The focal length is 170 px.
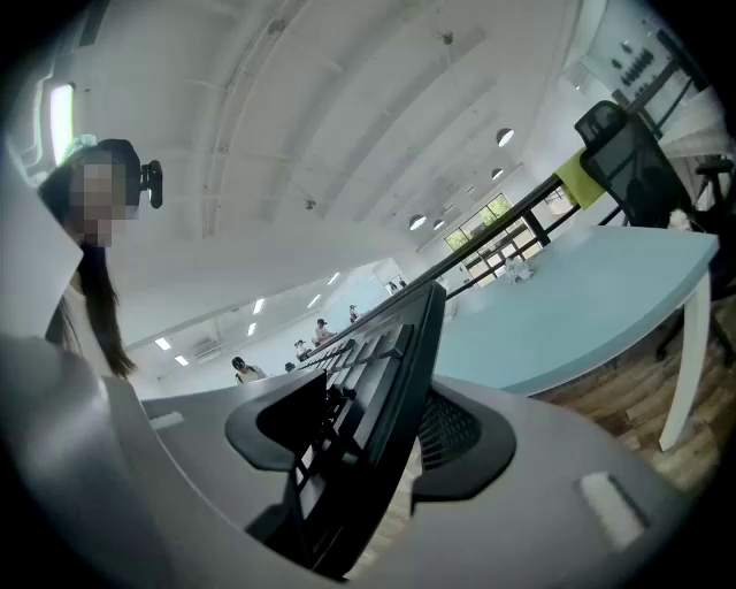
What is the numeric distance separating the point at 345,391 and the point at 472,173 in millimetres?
6760

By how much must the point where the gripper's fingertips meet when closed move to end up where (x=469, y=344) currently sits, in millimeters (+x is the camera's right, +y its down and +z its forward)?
(334, 131, 398)

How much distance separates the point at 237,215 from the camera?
2.465 m

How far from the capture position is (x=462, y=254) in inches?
39.80

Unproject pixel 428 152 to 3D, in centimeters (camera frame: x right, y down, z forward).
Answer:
(144.2, -329.7, 347.8)

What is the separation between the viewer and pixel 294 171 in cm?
249.4

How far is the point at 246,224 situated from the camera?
2.719 m

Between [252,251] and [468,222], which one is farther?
[468,222]

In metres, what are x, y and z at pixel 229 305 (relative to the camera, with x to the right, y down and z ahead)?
(-2.039, 0.256, 2.136)

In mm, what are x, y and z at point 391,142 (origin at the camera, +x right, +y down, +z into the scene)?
(462, -2992, 2935)

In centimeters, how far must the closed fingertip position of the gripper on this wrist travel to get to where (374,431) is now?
4.7

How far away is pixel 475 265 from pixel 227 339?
32.023ft

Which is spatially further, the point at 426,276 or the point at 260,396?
the point at 426,276

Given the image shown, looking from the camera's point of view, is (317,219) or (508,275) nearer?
(508,275)

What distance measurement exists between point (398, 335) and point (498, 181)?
7.488m

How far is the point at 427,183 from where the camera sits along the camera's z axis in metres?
4.426

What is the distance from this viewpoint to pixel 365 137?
2592 millimetres

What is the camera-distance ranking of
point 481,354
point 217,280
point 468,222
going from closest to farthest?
point 481,354 < point 217,280 < point 468,222

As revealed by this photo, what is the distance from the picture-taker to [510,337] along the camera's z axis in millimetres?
377

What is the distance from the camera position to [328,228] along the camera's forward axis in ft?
13.266

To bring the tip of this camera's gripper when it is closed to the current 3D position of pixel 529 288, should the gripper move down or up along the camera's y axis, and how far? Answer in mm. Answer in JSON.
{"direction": "up", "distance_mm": 52}

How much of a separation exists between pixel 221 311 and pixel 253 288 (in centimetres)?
60.4

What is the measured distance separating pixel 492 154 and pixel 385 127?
3.938 m

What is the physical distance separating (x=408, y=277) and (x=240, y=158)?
539.9 cm

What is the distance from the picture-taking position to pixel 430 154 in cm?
355.5

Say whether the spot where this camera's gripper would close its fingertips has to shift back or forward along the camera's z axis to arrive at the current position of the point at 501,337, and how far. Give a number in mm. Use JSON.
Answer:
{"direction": "forward", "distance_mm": 299}

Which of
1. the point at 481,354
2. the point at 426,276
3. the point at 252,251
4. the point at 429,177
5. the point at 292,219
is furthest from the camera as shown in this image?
the point at 429,177
